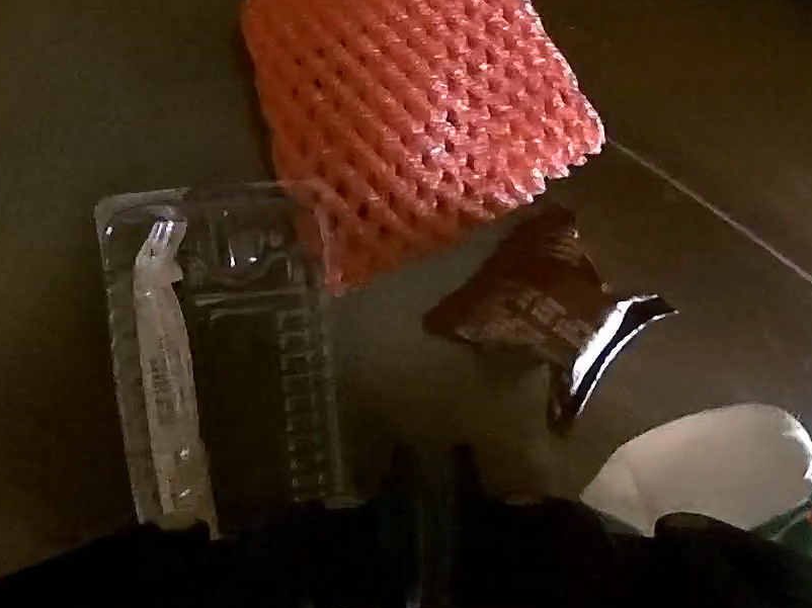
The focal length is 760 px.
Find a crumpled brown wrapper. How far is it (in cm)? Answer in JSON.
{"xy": [535, 313], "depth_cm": 24.0}
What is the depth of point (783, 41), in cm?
29.4
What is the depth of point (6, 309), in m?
0.195
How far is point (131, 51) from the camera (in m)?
0.201
